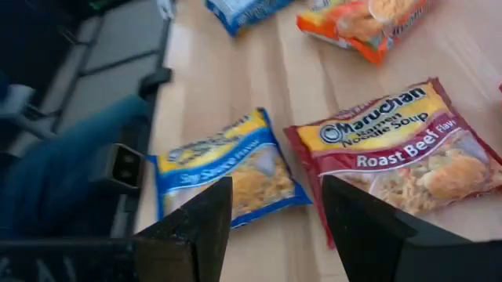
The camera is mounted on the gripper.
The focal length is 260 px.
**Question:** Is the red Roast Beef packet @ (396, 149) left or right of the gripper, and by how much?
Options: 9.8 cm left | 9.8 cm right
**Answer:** 9.8 cm right

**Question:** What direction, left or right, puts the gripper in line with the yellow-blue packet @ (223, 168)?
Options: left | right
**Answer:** left

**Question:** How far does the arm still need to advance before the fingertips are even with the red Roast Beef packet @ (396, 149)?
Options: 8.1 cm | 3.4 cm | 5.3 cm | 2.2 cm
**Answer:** 8.1 cm

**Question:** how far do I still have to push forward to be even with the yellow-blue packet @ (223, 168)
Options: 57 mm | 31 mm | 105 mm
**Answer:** 105 mm

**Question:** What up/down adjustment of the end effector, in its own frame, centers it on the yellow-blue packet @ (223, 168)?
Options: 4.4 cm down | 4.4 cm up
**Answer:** 4.4 cm down

